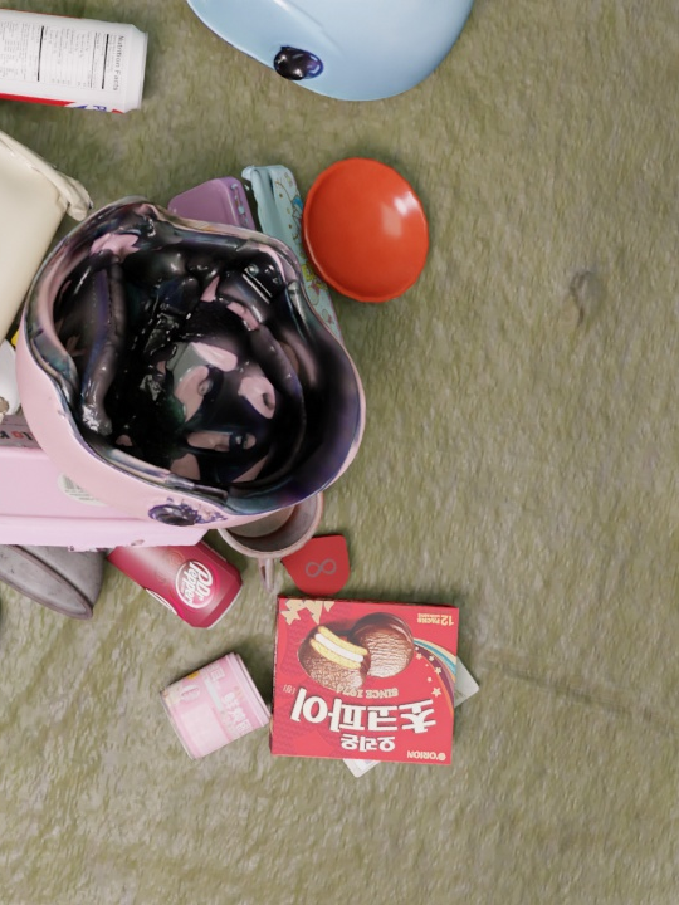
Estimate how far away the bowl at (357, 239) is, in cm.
97.4
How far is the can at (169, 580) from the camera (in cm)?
97.7
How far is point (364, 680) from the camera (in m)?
0.979
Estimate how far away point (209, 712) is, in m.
0.951
